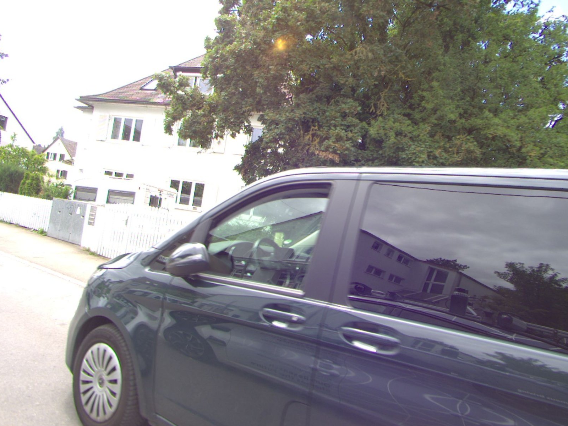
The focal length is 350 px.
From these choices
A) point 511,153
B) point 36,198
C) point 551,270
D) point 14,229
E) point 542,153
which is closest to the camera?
point 551,270

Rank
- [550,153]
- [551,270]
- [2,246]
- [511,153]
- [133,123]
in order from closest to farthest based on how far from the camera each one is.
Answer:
[551,270]
[550,153]
[511,153]
[2,246]
[133,123]

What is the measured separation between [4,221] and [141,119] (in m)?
8.47

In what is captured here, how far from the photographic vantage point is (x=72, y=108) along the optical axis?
22.1m

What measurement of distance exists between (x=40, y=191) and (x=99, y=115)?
28.3 feet

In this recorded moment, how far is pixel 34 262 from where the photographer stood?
7.75 meters

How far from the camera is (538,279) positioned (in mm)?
1292

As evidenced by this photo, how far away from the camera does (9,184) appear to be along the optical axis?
1387 centimetres

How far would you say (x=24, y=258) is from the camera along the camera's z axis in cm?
805

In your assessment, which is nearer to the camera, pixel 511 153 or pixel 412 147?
pixel 412 147

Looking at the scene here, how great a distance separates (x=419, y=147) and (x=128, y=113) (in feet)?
60.1

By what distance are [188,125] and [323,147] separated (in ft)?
10.0

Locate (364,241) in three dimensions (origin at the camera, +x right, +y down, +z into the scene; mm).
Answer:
(356, 121, 1531)

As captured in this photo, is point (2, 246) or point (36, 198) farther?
point (36, 198)

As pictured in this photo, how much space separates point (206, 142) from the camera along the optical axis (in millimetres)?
8338

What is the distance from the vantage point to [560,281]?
1182mm

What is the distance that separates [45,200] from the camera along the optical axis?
12370 mm

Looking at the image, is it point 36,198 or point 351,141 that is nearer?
point 351,141

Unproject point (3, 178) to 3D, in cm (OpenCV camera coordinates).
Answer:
(-1053, -122, 1396)

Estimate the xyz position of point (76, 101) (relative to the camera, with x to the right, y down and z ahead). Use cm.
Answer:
(-1148, -593, 2047)

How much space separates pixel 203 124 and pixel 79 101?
1661 centimetres

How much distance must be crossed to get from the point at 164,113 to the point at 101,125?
1526cm

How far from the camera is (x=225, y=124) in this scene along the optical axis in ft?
22.8
